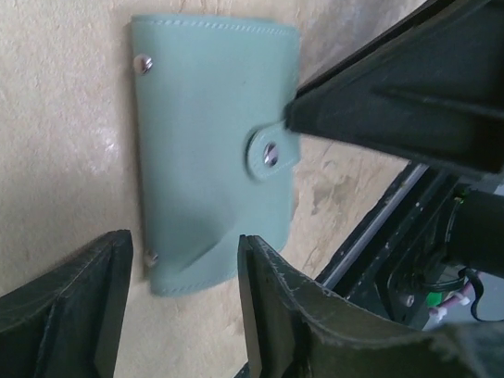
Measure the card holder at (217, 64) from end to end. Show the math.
True size ≈ 10.5 cm
Edges: (215, 17), (217, 284)
Apparent size = √((217 − 215)² + (284 − 17)²) = 267 px
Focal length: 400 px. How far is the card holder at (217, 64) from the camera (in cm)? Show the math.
Distance = focal length × true size ÷ apparent size = 400 × 10.5 ÷ 267 = 15.7 cm
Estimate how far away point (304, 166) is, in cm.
21.6
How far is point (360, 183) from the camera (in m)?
0.26
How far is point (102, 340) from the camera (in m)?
0.11
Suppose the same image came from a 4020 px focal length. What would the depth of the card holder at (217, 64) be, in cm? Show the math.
Distance = focal length × true size ÷ apparent size = 4020 × 10.5 ÷ 267 = 158.1 cm
